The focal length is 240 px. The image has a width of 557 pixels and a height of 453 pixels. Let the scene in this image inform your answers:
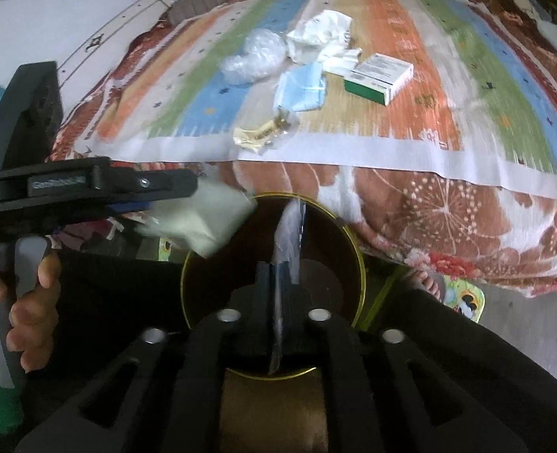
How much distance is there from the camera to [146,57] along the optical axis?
69.2 centimetres

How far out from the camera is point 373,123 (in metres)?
0.263

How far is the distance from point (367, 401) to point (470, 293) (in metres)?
0.553

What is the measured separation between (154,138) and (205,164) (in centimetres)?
15.2

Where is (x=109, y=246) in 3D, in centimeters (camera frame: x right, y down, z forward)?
(-68.3, 9.3, 80.3)

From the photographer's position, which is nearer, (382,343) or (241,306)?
(382,343)

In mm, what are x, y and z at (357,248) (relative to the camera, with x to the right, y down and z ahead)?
(91, 26, 268)

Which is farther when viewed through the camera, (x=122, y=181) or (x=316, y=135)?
(x=316, y=135)

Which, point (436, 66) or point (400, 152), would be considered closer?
point (400, 152)

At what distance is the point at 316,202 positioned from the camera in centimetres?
30.5

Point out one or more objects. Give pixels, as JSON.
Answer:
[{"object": "thin white printed wrapper", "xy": [289, 221]}]

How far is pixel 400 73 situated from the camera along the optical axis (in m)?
0.257

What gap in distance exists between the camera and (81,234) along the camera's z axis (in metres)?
0.692

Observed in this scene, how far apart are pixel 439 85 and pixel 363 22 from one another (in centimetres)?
28.1

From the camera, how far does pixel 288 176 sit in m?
0.300

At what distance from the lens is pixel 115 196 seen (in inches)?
4.21

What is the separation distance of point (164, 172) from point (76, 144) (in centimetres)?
73.5

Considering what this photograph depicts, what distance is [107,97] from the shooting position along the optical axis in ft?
1.822
